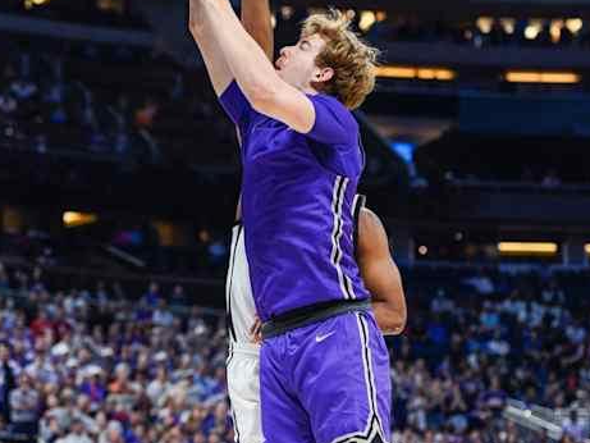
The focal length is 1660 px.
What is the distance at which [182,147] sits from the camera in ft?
124

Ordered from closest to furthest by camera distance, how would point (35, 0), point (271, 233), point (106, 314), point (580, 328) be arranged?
point (271, 233), point (106, 314), point (580, 328), point (35, 0)

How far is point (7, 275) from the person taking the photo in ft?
106

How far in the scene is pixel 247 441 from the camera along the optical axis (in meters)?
4.85

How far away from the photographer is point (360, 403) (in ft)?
14.8

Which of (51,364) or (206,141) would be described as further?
(206,141)

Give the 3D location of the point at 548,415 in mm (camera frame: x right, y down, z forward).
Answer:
(4271, 3269, 28323)

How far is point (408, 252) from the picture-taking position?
41.6 metres

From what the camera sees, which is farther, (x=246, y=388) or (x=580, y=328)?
(x=580, y=328)

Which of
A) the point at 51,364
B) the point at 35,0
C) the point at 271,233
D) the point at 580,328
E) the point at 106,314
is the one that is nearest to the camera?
the point at 271,233

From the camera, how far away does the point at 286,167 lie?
4.69 meters

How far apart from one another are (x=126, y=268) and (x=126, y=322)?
9748mm

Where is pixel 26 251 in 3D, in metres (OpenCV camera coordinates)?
(-5.62, 0.63, 34.67)

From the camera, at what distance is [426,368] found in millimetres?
31110

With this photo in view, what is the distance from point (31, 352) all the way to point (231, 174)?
17635 mm

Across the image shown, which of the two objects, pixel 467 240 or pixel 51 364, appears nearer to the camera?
pixel 51 364

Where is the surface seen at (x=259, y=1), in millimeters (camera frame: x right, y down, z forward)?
(-111, -679, 5137)

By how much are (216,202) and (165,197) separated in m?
1.22

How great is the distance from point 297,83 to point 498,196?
37870 mm

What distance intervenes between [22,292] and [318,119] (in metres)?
22.4

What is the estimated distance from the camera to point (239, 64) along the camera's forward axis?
14.6 ft

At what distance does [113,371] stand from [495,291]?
17.2 metres

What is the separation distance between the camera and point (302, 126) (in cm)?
451
